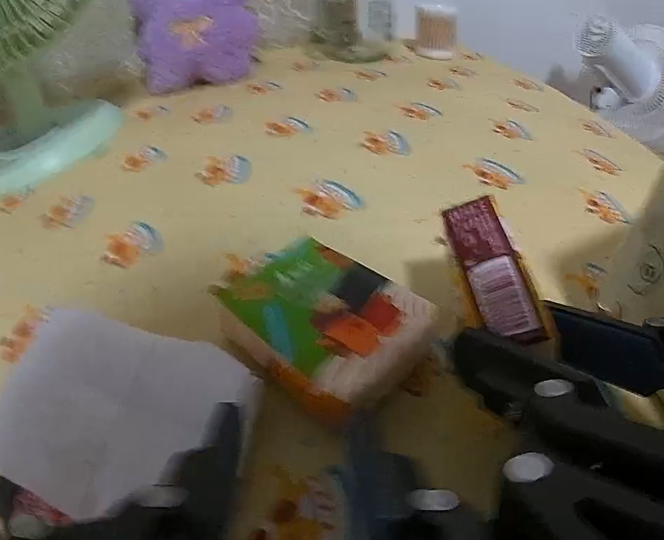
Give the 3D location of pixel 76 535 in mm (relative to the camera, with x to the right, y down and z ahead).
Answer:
(-46, 49, 58)

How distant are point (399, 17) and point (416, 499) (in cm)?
66.4

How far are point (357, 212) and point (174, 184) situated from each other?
12.7cm

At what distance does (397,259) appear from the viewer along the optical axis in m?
0.212

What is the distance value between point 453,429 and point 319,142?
0.229 m

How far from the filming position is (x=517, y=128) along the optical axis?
1.098ft

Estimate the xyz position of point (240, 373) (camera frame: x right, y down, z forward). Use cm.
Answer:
(-3.0, 3.4, 13.9)

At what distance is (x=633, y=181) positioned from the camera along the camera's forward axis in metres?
0.280

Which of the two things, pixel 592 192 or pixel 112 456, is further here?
pixel 592 192

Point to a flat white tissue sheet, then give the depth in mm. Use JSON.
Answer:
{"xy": [104, 418], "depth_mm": 115}

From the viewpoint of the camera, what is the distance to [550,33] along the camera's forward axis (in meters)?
0.668

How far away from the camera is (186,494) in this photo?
0.233ft

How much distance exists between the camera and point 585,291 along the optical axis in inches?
7.60

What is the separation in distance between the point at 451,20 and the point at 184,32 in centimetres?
32.7

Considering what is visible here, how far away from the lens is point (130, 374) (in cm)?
12.7

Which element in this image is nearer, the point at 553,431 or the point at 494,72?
the point at 553,431

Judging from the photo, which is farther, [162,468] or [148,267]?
[148,267]

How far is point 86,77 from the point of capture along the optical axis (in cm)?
46.2
